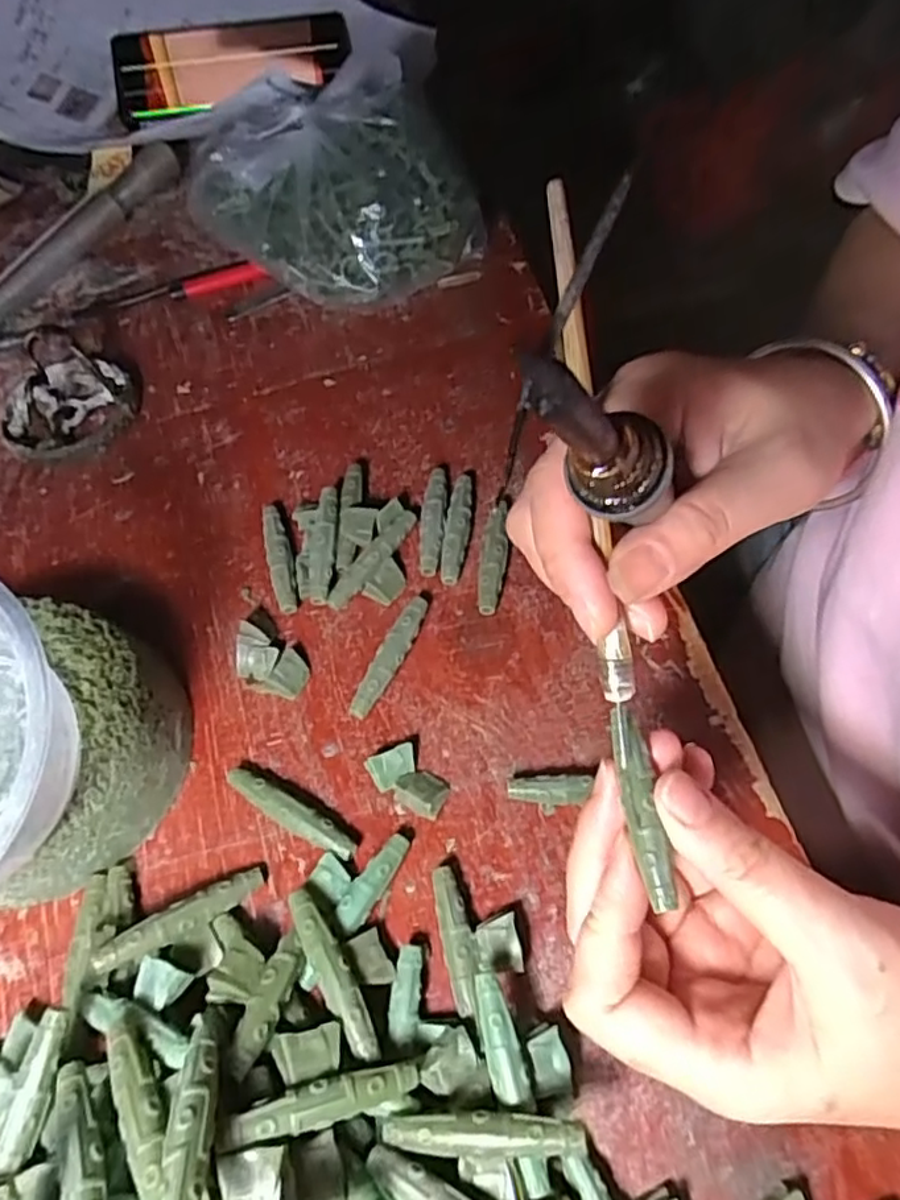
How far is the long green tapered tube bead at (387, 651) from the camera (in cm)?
30.4
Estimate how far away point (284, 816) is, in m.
0.27
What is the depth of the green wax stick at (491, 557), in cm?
32.6
